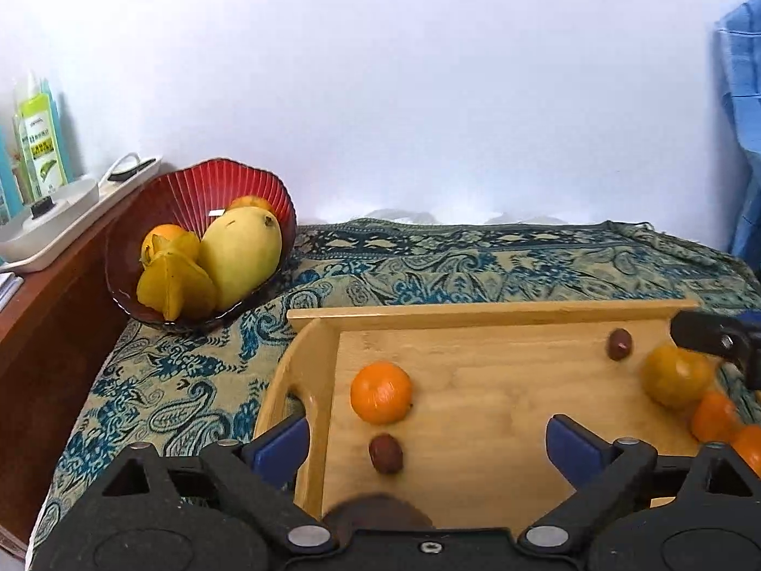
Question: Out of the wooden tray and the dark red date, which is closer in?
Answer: The dark red date.

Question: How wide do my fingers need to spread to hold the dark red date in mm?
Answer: Approx. 19 millimetres.

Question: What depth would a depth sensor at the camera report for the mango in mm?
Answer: Approx. 331 millimetres.

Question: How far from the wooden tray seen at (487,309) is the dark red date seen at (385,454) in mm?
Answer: Approx. 152 millimetres.

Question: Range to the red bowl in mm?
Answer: Approx. 417 millimetres.

